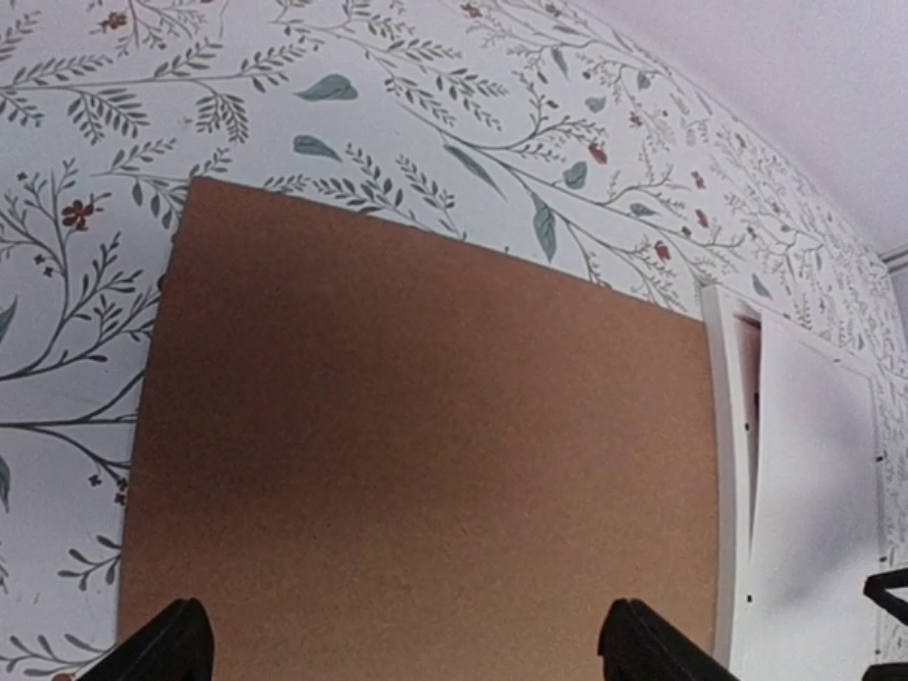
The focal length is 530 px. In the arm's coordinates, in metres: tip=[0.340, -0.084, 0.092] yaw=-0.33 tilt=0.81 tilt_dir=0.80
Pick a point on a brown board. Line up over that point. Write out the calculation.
Brown board: pixel (419, 447)
Going straight down, the gripper lands at: (300, 575)
Offset right in the picture ≈ 0.046 m
Offset up in the picture ≈ 0.048 m
Picture right, in the arm's axes = (cos(yaw), sin(yaw)) = (cos(-0.33), sin(-0.33)) = (0.946, -0.324)
Picture up, in the arm's axes = (-sin(yaw), cos(yaw)) = (0.324, 0.946)
Move = offset right × picture right + offset up × picture up = 0.046 × (0.946, -0.324) + 0.048 × (0.324, 0.946) = (0.059, 0.031) m
Goal = tip + move = (0.340, -0.084) + (0.059, 0.031) = (0.399, -0.053) m
Length of the move = √(0.059² + 0.031²) = 0.067 m
Already lined up (within 0.02 m)? 0.067 ≥ 0.02, so no
